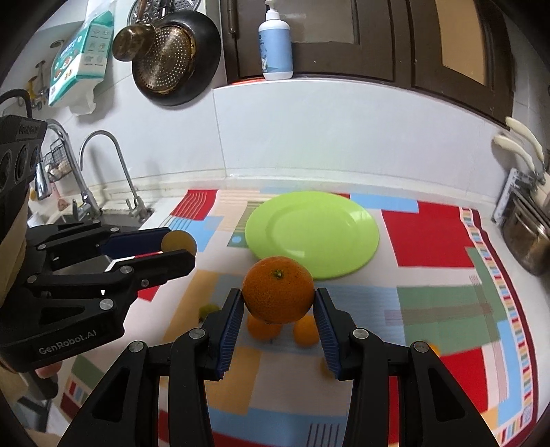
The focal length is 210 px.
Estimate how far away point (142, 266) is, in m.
0.097
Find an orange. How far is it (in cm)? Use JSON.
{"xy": [277, 290], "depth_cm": 10.1}
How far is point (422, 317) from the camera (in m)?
0.213
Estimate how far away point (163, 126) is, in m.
0.392
